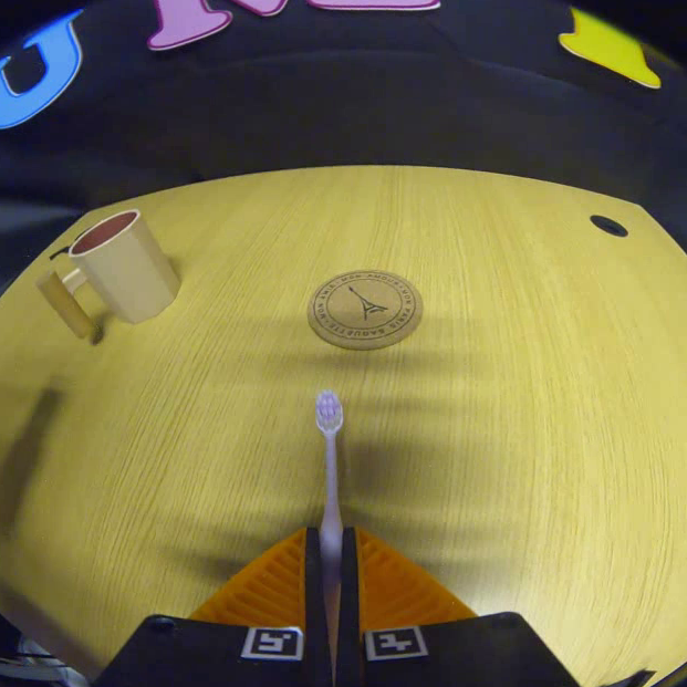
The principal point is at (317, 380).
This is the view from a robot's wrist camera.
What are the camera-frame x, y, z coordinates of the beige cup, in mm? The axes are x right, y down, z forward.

[-164, -118, 239]

